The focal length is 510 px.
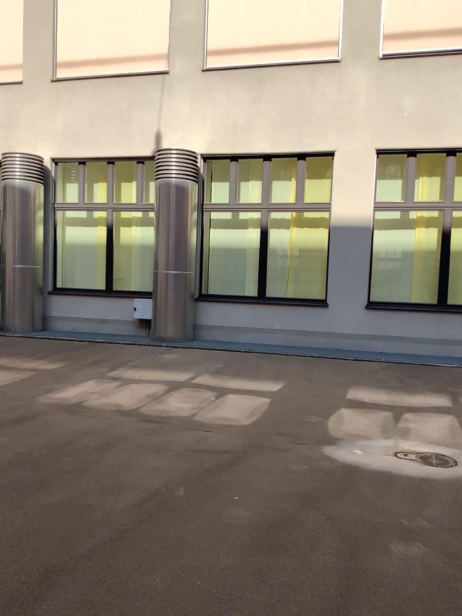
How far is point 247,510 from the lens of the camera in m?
3.19

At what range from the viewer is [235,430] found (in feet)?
15.7

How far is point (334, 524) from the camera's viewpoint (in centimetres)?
304

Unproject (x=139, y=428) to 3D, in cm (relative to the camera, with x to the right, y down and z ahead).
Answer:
(-85, 112, 468)

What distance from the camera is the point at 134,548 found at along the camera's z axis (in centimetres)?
267

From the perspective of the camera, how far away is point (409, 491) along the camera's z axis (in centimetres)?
361

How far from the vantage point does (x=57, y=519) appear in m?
2.94

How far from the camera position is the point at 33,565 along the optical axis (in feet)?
8.07

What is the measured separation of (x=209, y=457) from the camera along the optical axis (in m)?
4.10

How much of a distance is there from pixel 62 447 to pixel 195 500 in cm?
138

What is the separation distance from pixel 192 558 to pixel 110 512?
70cm

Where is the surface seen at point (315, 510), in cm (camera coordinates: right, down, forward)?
(53, 129, 323)

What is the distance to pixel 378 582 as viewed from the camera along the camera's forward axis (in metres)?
2.46

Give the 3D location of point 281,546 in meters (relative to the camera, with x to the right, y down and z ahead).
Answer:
(0.27, 1.30, 2.76)
